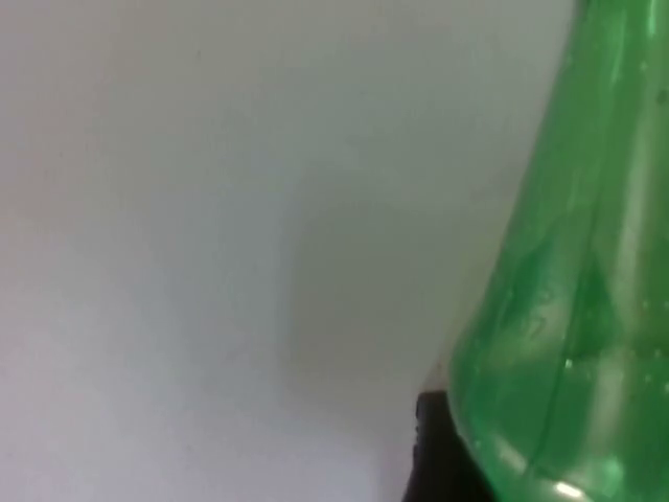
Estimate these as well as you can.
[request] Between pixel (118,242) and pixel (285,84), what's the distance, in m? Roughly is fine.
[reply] about 0.04 meters
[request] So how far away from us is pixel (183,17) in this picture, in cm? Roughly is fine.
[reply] about 10 centimeters
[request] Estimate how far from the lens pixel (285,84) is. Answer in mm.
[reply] about 108 millimeters
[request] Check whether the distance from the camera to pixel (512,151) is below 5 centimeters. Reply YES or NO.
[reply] NO
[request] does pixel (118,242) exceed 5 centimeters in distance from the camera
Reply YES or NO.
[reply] YES
